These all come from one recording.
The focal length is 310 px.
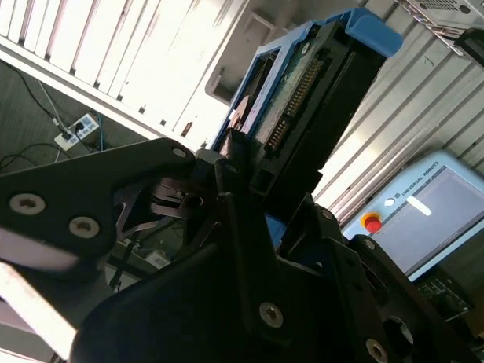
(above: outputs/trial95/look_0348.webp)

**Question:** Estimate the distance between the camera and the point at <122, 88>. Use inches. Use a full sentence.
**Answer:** The point at <122, 88> has a depth from the camera of 20.1 in.

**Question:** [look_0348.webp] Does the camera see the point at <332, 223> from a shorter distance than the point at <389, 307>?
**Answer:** no

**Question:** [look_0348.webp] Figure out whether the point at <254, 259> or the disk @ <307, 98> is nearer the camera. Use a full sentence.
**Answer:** Comparing the disk @ <307, 98> with the point at <254, 259>, the nearer to the camera is the point at <254, 259>.

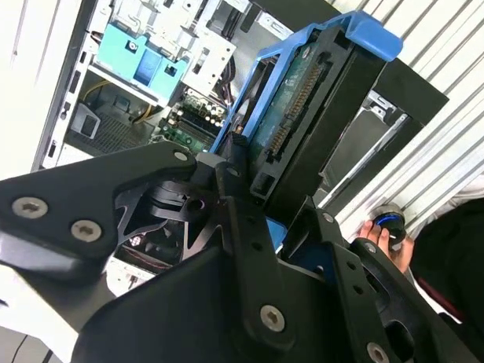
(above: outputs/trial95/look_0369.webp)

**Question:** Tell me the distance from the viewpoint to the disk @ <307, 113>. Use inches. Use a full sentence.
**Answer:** Looking through the camera, the disk @ <307, 113> is about 4.5 in away.

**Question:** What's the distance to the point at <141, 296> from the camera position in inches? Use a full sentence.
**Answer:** The point at <141, 296> appears at a camera distance of 2.5 in.

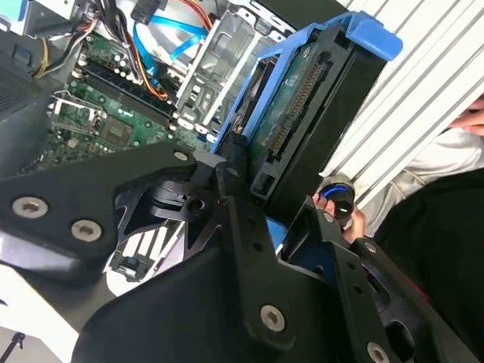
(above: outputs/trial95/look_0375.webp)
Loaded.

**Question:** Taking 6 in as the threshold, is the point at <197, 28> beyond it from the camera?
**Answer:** yes

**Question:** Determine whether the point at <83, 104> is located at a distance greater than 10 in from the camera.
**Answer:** yes

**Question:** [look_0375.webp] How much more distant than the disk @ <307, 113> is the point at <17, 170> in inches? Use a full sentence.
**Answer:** The additional distance from the camera to the point at <17, 170>, beyond the disk @ <307, 113>, is 13.4 in.

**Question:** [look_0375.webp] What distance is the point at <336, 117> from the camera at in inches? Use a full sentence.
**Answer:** The z-distance from the camera to the point at <336, 117> is 4.6 in.

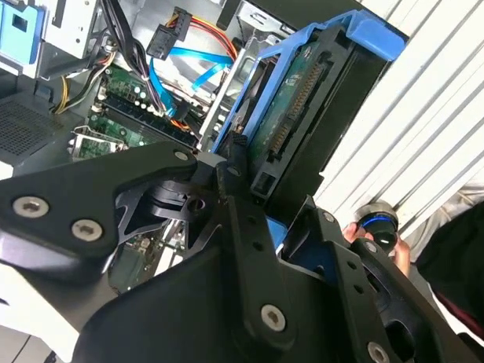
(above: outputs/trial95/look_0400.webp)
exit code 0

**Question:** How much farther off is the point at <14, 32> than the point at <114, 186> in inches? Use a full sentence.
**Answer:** Behind the point at <114, 186>, at a greater camera distance, sits the point at <14, 32>, by 6.2 in.

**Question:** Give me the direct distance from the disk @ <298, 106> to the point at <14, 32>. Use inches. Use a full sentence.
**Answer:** The vector from the disk @ <298, 106> to the point at <14, 32> has a length of 9.7 in.

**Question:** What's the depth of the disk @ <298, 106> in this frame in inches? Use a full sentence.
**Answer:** The z-distance from the camera to the disk @ <298, 106> is 4.7 in.

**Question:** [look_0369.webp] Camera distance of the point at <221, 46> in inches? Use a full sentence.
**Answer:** The image puts the point at <221, 46> at a depth of 12.2 in.

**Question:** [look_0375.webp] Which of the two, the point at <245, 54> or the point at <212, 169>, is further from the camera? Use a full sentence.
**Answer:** Out of the point at <245, 54> and the point at <212, 169>, the one further from the camera is the point at <245, 54>.

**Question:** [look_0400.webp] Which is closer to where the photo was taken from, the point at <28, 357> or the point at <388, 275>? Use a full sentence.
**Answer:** From the camera's viewpoint, the closer of the point at <28, 357> and the point at <388, 275> is the point at <388, 275>.

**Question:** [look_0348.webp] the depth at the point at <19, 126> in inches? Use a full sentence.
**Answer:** The camera is separated from the point at <19, 126> by 57.1 in.

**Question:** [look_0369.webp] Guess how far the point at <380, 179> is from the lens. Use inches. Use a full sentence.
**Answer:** Relative to the camera, the point at <380, 179> sits at a depth of 22.8 in.

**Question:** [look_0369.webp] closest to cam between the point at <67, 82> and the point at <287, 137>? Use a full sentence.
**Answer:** Looking at the point at <67, 82> and the point at <287, 137>, what sits nearer the lens is the point at <287, 137>.

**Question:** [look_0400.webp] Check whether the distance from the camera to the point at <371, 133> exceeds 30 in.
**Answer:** no

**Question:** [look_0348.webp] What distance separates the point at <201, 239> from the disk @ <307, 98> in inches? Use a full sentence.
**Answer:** The distance separating the point at <201, 239> and the disk @ <307, 98> is roughly 2.5 in.

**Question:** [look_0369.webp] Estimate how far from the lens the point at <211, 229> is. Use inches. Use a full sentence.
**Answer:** Along the camera's viewing axis, the point at <211, 229> is 3.9 in out.

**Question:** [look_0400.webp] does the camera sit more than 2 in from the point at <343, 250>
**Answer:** yes

